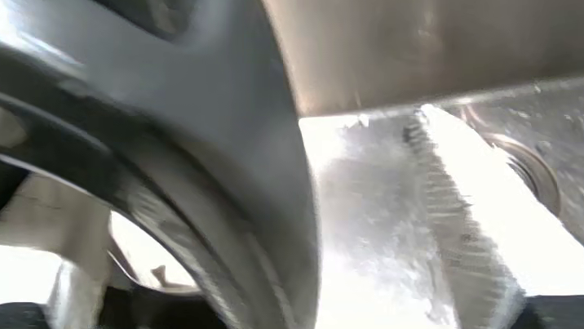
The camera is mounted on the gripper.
the surface at [567, 142] observed depth (centimetres): 54
camera-to-surface at [577, 220] distance (centimetres): 50
range to the surface at [365, 311] (centimetres): 46
distance camera to the surface at [538, 53] (centimetres): 52
the surface at [376, 7] vs the surface at [388, 112] farther: surface at [388, 112]
point-to-point distance the surface at [577, 220]–the surface at [384, 250] (centimetres): 17
